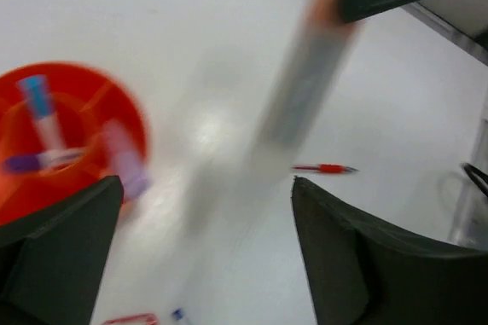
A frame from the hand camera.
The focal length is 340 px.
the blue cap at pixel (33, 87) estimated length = 3.0 centimeters
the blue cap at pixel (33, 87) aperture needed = 1.5 centimeters
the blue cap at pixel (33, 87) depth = 24.2 centimeters
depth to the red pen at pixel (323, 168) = 41.1 centimeters
